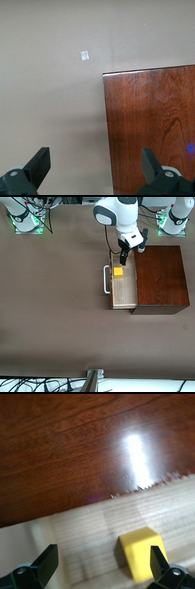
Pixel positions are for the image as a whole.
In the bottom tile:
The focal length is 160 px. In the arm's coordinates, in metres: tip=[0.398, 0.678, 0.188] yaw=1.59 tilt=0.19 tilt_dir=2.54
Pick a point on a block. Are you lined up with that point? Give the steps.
Block: at (141, 550)
Going straight down, the gripper lands at: (102, 533)
Gap right in the image ~ 0.046 m
Gap up in the image ~ -0.014 m
Image right, in the arm's axes = (cos(yaw), sin(yaw)) = (cos(1.59), sin(1.59)) = (-0.019, 1.000)
Image up, in the arm's axes = (-sin(yaw), cos(yaw)) = (-1.000, -0.019)
Move = gap right * image right + gap up * image up = 0.046 * (-0.019, 1.000) + (-0.014) * (-1.000, -0.019) = (0.013, 0.046) m
Target = tip + move = (0.398, 0.678) + (0.013, 0.046) = (0.411, 0.724) m
Length of the move = sqrt(0.013**2 + 0.046**2) = 0.048 m
Lined up (within 0.02 m)? 0.048 >= 0.02, so no
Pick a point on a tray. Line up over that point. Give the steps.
Tray: at (180, 503)
Going straight down, the gripper lands at: (102, 533)
Gap right in the image ~ 0.125 m
Gap up in the image ~ 0.043 m
Image right, in the arm's axes = (cos(yaw), sin(yaw)) = (cos(1.59), sin(1.59)) = (-0.019, 1.000)
Image up, in the arm's axes = (-sin(yaw), cos(yaw)) = (-1.000, -0.019)
Move = gap right * image right + gap up * image up = 0.125 * (-0.019, 1.000) + 0.043 * (-1.000, -0.019) = (-0.045, 0.124) m
Target = tip + move = (0.398, 0.678) + (-0.045, 0.124) = (0.353, 0.802) m
Length of the move = sqrt((-0.045)**2 + 0.124**2) = 0.132 m
Lined up before moving (within 0.02 m)? 0.132 >= 0.02, so no
